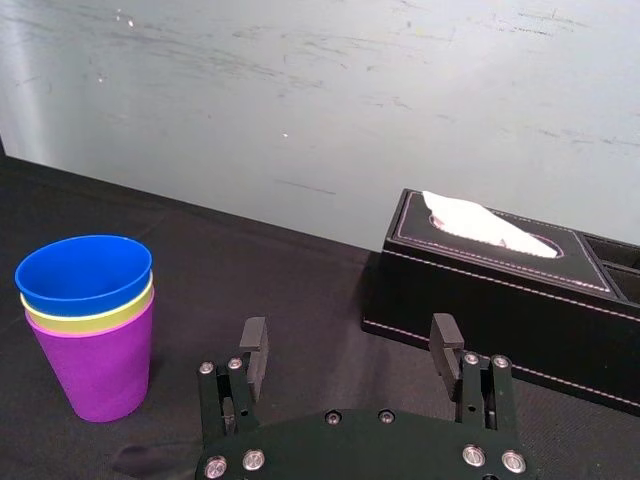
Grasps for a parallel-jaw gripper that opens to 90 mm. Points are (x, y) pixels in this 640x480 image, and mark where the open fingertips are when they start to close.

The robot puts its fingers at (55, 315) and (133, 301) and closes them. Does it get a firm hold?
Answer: No

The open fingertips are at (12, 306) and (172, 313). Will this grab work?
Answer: Yes

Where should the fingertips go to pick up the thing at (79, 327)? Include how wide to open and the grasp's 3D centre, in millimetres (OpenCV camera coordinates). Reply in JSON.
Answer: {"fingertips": [[2, 326], [173, 292]], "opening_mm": 84, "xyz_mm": [-129, 35, 221]}

